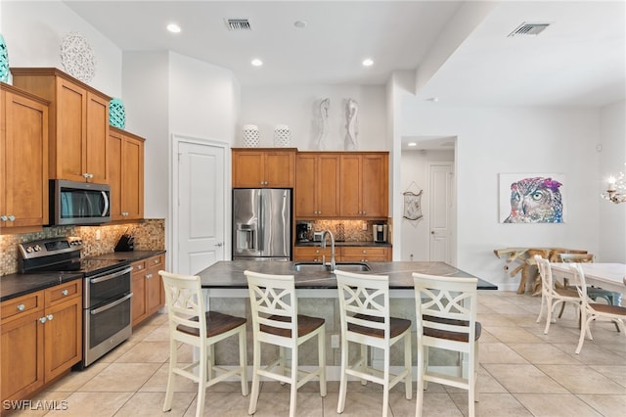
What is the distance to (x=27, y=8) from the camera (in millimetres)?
3135

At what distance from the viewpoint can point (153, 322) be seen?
4.23 meters

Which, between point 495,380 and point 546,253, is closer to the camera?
point 495,380

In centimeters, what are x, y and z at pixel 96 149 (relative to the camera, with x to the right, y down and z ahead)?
(-225, -62, 341)

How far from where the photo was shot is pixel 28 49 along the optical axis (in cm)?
314

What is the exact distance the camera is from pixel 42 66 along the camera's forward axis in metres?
3.28

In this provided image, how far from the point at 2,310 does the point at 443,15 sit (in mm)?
4668

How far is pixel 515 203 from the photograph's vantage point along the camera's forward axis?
5.79 meters

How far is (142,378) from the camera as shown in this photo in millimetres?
2863

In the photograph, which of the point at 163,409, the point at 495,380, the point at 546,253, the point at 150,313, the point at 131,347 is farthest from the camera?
the point at 546,253

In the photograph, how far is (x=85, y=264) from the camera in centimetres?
331

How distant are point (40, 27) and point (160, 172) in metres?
1.93

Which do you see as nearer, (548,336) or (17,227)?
(17,227)

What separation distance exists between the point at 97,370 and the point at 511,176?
6473 millimetres

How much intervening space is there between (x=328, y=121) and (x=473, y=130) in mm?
2600

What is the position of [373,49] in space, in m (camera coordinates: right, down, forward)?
(0.81, -2.14, 4.43)

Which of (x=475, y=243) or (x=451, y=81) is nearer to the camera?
(x=451, y=81)

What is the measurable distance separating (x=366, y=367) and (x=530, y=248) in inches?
181

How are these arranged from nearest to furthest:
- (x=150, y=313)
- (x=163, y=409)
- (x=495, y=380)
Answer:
(x=163, y=409) → (x=495, y=380) → (x=150, y=313)

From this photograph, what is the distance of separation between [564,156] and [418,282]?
17.6 feet

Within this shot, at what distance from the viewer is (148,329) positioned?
13.1 feet

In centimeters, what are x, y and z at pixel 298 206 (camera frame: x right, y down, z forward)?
(-23, -4, 541)

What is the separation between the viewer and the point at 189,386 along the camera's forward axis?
272 cm
